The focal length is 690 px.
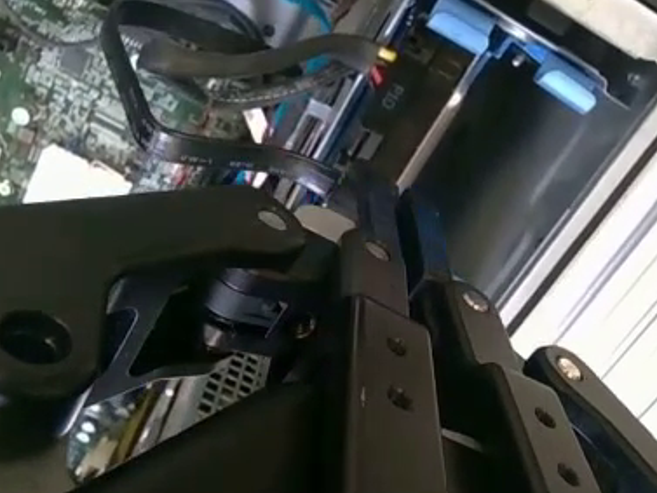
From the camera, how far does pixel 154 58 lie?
5.90 inches

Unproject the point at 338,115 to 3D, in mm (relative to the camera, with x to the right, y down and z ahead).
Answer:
(3, -38, 201)

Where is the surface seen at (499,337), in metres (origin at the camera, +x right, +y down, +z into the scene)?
(0.030, 0.016, 0.118)

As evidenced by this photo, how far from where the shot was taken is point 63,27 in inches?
12.55

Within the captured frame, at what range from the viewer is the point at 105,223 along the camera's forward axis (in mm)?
94

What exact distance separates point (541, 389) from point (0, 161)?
32.3 centimetres

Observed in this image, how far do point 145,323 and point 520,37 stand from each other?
13.3 cm

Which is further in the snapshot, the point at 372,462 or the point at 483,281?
the point at 483,281

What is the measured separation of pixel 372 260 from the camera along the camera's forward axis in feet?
0.399

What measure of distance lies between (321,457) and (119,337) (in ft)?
0.112

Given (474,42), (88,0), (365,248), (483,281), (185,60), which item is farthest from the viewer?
(88,0)

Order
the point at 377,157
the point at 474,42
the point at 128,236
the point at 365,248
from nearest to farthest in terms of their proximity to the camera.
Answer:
the point at 128,236 → the point at 365,248 → the point at 474,42 → the point at 377,157

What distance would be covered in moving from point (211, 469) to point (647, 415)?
16.20 inches

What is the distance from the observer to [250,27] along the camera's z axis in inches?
12.44

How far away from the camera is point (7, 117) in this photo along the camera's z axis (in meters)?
0.340

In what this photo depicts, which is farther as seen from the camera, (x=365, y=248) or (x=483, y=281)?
(x=483, y=281)

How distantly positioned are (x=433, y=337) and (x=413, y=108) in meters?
0.090

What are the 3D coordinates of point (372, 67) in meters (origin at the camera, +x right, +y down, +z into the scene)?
(0.012, -0.047, 0.181)

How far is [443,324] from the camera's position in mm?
120

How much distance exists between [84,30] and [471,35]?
8.40 inches

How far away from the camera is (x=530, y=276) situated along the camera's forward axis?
19.6 centimetres

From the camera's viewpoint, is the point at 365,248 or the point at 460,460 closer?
the point at 460,460

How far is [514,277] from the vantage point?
0.669ft
